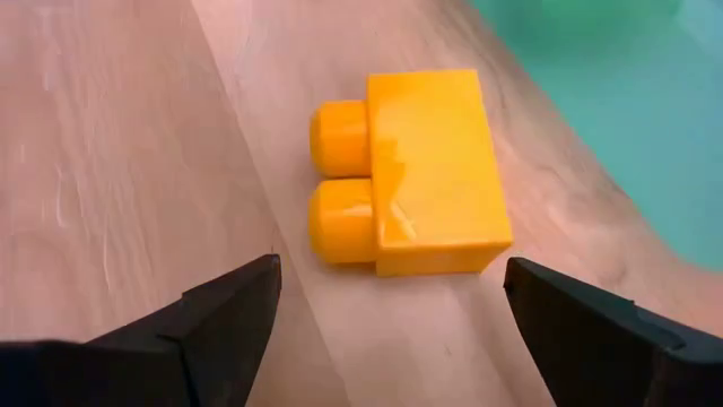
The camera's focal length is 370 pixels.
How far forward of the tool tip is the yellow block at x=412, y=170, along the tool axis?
1.3 cm.
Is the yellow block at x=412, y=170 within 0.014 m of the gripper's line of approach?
No.
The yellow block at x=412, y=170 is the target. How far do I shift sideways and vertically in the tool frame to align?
0.5 cm to the right / 2.6 cm up.
